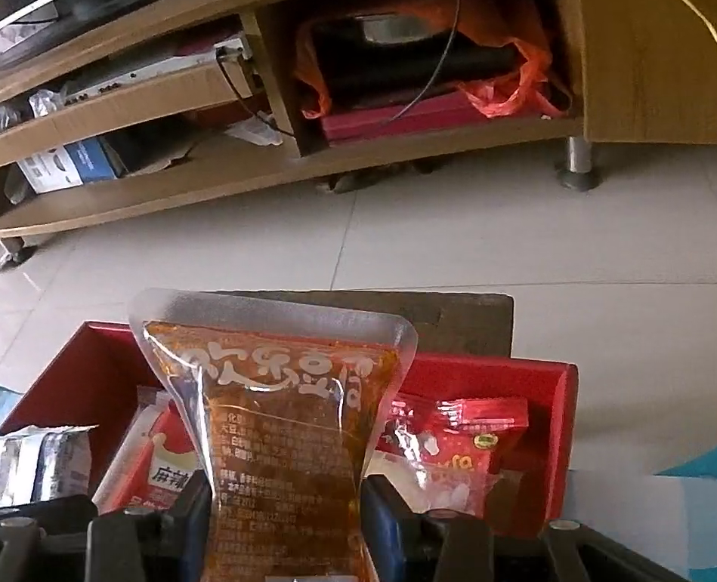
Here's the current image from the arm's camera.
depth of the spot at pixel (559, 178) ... 0.83 metres
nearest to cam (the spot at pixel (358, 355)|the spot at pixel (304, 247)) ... the spot at pixel (358, 355)
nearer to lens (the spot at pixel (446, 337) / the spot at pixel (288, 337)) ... the spot at pixel (288, 337)
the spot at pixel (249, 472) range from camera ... 0.12 metres
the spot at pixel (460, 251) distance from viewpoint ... 0.77 metres
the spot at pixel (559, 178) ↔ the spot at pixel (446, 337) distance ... 0.58 metres
